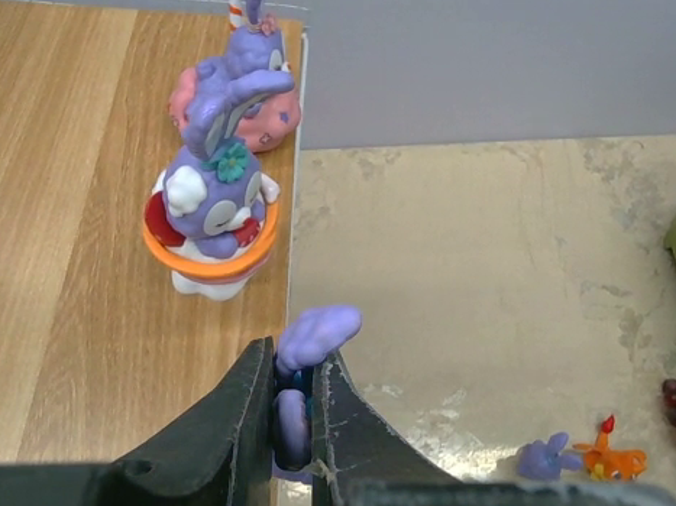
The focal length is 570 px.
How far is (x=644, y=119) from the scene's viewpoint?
0.866 m

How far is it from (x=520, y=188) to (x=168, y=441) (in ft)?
2.630

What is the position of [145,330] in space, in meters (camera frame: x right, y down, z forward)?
(-0.079, 0.032, 0.228)

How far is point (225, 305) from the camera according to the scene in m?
0.236

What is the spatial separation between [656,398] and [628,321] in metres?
0.100

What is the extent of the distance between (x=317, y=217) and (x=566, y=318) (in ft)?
1.139

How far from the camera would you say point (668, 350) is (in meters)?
0.717

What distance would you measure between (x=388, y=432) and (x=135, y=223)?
0.198 metres

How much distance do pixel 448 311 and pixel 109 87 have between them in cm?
51.8

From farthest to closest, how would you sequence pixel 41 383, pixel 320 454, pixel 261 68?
pixel 261 68 → pixel 41 383 → pixel 320 454

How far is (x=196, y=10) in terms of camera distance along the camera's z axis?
0.327 m

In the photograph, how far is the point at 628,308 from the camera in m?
0.741

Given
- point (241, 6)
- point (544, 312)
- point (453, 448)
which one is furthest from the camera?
point (544, 312)

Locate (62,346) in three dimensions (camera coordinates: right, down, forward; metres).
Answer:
(-0.110, 0.037, 0.221)

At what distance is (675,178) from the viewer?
0.862 m

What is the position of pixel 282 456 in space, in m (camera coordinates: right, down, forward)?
(-0.011, 0.041, 0.114)

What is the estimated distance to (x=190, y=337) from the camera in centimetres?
22.8

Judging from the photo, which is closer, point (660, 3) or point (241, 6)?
point (241, 6)

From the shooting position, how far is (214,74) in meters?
0.257

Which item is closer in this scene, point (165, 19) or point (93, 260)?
point (93, 260)

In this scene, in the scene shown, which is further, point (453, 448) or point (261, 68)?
point (453, 448)

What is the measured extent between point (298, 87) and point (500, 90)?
0.540 meters

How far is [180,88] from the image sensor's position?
0.857 feet
